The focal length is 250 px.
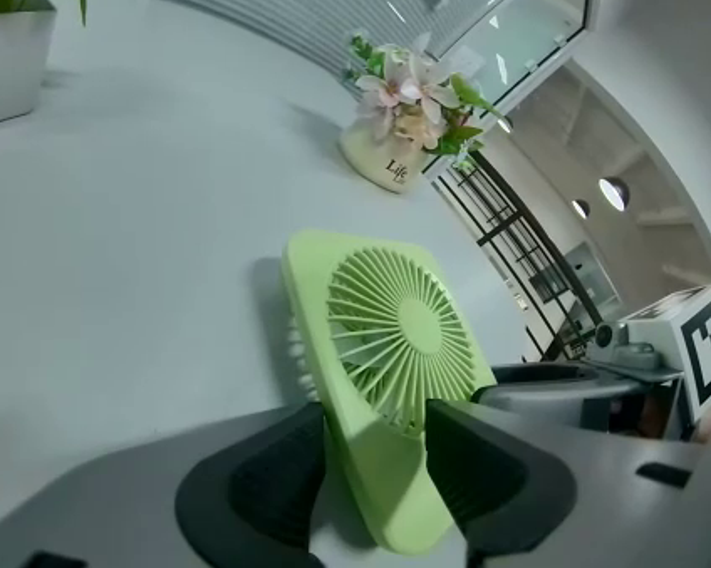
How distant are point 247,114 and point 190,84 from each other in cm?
7.2

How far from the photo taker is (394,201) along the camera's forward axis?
0.349 meters

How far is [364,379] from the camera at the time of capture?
105 mm

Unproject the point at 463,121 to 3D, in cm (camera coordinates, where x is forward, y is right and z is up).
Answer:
(28.1, 13.9, 21.5)

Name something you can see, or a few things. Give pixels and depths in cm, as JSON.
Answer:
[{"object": "fan", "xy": [384, 362], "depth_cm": 11.2}]

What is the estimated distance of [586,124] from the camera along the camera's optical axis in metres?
2.857

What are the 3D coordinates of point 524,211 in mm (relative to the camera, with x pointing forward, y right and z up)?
(1754, 1354, 586)

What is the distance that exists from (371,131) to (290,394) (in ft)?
0.990

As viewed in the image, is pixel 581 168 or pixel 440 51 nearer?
pixel 440 51

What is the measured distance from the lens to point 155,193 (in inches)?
4.81

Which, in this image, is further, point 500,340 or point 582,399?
point 500,340

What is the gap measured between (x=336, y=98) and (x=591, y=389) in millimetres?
687

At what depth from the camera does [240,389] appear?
102mm

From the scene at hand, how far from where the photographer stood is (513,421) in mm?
64

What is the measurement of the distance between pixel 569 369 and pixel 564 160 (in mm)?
5957

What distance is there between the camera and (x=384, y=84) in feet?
0.747

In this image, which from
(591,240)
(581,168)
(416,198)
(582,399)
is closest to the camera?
(582,399)

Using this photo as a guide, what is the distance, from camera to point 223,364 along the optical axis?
0.103 metres
